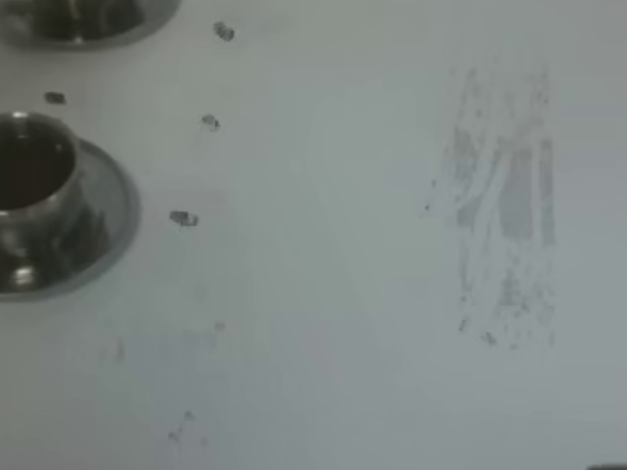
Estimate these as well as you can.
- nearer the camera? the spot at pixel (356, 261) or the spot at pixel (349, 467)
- The spot at pixel (349, 467)
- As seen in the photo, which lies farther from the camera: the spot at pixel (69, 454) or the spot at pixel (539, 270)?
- The spot at pixel (539, 270)
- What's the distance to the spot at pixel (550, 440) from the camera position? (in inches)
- 16.1in
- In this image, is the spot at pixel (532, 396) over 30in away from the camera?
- No
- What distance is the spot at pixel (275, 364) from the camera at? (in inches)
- 16.9in
